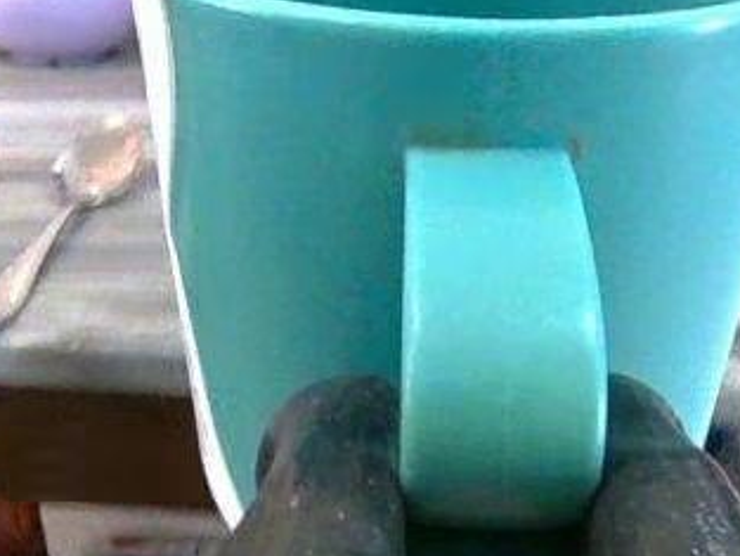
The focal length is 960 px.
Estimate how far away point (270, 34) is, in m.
0.088
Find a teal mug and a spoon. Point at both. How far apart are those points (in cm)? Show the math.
Teal mug: pixel (478, 133), depth: about 8.6 cm
Spoon: pixel (95, 173), depth: about 43.1 cm
Difference across the image: about 15.5 cm
Depth difference = 43.1 - 8.6 = 34.5 cm
Straight-line distance = sqrt(difference across the image^2 + depth difference^2) = sqrt(15.5^2 + 34.5^2) = 37.8 cm
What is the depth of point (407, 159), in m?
0.086
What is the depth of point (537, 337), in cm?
7.2
